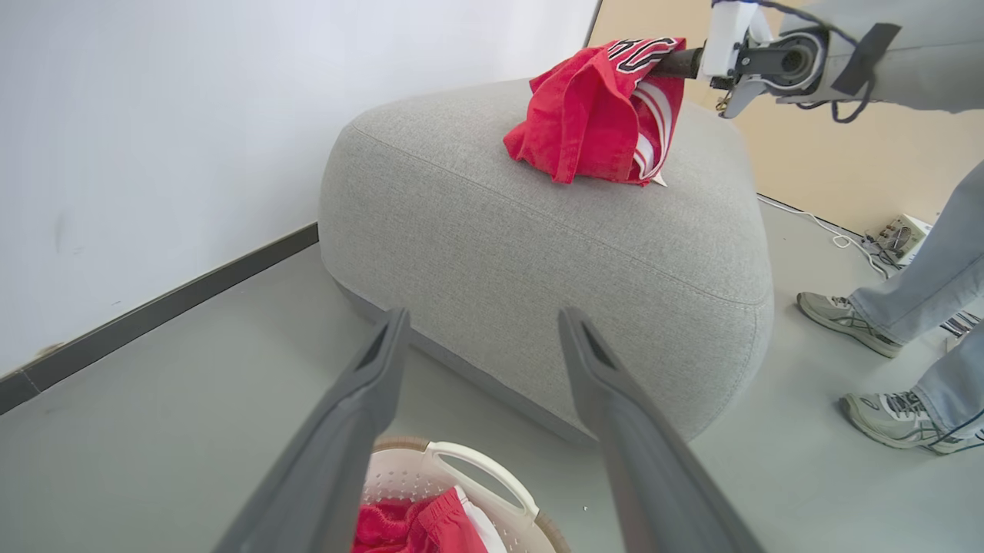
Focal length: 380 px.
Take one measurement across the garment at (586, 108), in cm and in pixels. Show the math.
Real size ~ 15.0 cm
Endpoints: (528, 107), (678, 112)
Apparent size = sqrt((678 - 528)**2 + (112 - 107)**2) = 150 px
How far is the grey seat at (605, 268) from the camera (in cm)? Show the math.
Real size ~ 52.8 cm
Endpoints: (319, 229), (772, 291)
Apparent size = sqrt((772 - 319)**2 + (291 - 229)**2) = 457 px
Distance from the camera = focal length * real size / apparent size = 380 * 52.8 / 457 = 43.9 cm
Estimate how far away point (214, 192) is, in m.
0.535
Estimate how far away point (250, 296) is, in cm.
62.2
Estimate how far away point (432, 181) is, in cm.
40.6
